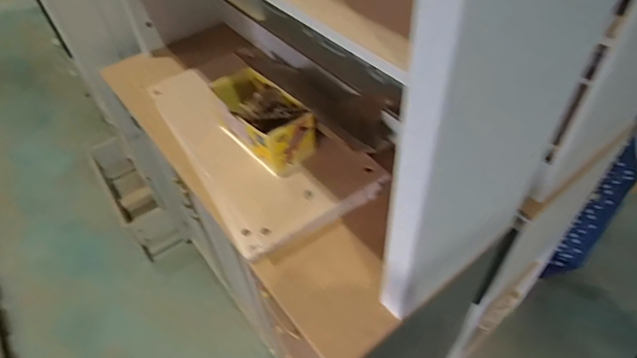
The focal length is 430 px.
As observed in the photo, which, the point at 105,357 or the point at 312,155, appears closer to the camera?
the point at 312,155

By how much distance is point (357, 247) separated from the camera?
0.76m

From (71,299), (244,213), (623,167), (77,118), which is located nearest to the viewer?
(244,213)

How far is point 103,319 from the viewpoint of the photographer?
5.511 feet

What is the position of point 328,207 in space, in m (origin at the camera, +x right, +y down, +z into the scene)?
(0.018, 0.050, 0.753)

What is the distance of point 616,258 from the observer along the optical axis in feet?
5.66

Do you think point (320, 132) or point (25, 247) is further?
point (25, 247)

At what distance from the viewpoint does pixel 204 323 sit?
5.254ft

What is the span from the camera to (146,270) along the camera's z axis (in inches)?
69.17

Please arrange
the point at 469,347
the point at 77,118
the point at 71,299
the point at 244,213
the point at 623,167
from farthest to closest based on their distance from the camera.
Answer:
the point at 77,118 > the point at 71,299 > the point at 469,347 > the point at 623,167 > the point at 244,213

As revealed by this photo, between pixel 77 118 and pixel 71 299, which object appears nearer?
pixel 71 299

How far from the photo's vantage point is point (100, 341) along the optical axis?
5.371ft

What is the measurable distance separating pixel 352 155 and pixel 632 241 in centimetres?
163.6

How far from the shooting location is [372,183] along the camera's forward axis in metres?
0.81

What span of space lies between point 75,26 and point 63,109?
5.031 feet

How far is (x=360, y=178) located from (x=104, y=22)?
858mm

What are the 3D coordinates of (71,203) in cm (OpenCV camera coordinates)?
(-99.3, 9.9, 172.5)

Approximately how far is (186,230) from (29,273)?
2.039 feet

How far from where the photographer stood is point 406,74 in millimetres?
365

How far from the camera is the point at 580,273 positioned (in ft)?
5.54

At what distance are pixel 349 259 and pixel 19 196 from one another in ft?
6.79

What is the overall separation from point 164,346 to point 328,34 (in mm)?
1501

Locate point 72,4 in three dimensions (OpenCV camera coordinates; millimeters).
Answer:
(-654, -463, 1144)
